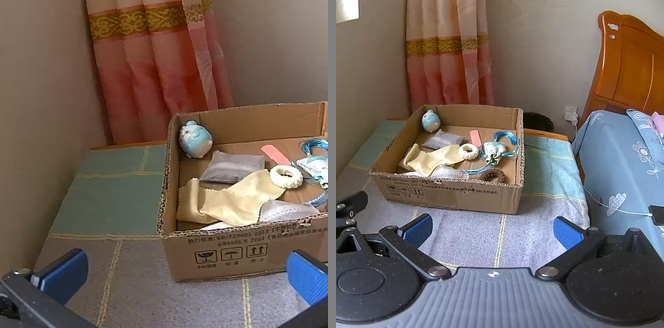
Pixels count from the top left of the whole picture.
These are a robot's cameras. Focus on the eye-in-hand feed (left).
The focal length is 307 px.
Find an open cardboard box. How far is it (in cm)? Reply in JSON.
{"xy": [278, 253], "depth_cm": 28.5}
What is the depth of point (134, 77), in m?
0.713
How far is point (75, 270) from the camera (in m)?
0.123
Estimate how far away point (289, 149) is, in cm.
45.9
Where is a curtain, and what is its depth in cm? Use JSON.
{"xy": [151, 27], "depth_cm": 65.0}
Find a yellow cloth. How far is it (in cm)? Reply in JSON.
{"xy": [233, 201], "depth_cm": 35.6}
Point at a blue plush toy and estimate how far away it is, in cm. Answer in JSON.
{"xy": [195, 140], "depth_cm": 43.8}
